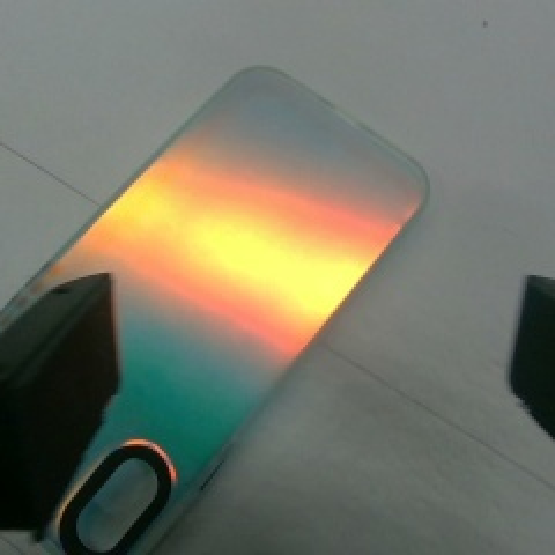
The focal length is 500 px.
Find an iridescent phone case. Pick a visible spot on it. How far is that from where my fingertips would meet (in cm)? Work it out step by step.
Where the fingertips would meet: pixel (307, 306), depth ≈ 11.2 cm
Iridescent phone case: pixel (248, 225), depth ≈ 15.8 cm
Ahead = object depth - fingertip depth = 15.8 - 11.2 = 4.6 cm
Right of the fingertips ≈ -1.5 cm
Down from the fingertips ≈ -2.3 cm
Distance = sqrt(ahead^2 + right^2 + down^2) = sqrt(4.6^2 + (-1.5)^2 + (-2.3)^2) = 5.4 cm
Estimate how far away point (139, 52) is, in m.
0.18
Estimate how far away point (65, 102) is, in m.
0.17
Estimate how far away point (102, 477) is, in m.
0.14
